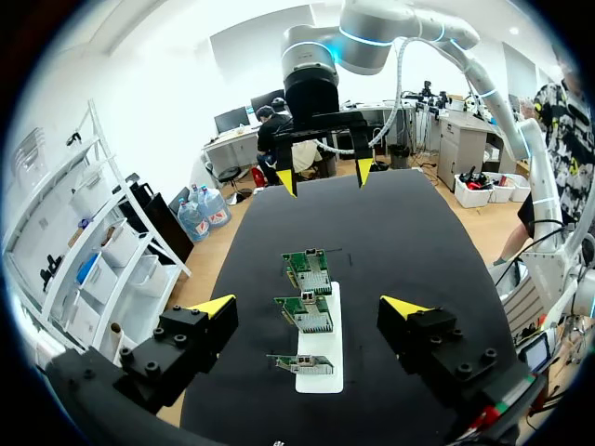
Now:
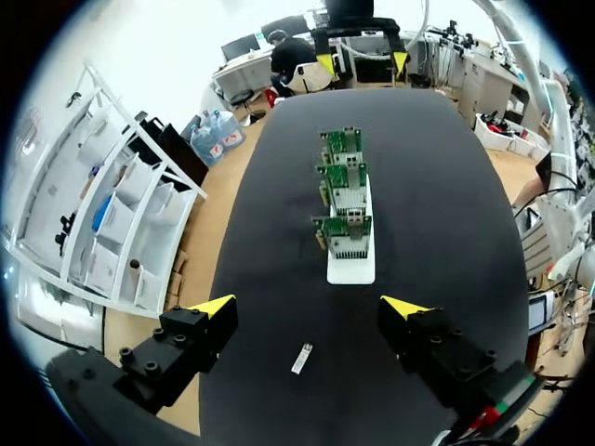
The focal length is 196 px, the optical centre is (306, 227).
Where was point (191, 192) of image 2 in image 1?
[175, 267]
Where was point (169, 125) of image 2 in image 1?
[158, 195]
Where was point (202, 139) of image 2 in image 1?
[188, 215]
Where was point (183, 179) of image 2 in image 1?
[168, 253]
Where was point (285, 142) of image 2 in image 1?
[260, 241]
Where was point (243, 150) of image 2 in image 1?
[227, 229]
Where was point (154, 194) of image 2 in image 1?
[139, 263]
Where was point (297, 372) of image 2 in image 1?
out of view
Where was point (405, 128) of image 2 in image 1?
[380, 220]
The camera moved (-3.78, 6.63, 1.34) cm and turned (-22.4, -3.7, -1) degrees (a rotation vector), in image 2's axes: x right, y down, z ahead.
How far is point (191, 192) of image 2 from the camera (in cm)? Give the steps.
In image 1: (175, 267)
Lens distortion: too large to triangulate
Depth ≈ 155.1 cm
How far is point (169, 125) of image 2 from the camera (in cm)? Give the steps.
In image 1: (158, 195)
Lens distortion: too large to triangulate
Depth ≈ 127.6 cm
